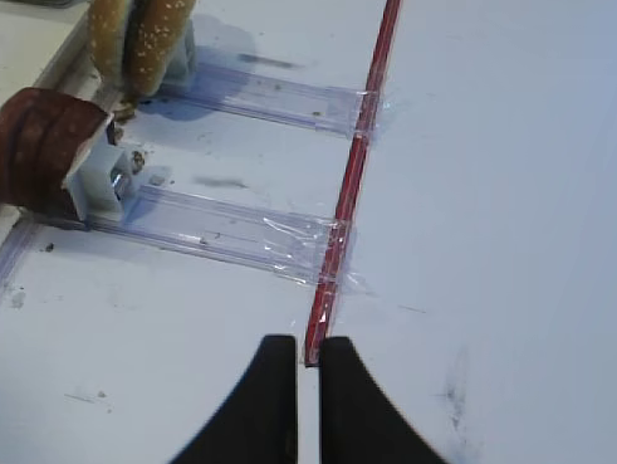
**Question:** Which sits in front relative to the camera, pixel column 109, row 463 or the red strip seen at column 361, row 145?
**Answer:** pixel column 109, row 463

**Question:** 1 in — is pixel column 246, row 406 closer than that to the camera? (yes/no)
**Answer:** no

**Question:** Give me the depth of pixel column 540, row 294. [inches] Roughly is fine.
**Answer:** approx. 13 in

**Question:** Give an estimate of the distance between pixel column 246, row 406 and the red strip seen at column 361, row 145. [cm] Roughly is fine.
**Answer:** approx. 29 cm

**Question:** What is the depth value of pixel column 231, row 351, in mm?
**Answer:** approx. 288 mm

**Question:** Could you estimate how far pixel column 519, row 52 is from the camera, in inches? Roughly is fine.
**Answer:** approx. 17 in

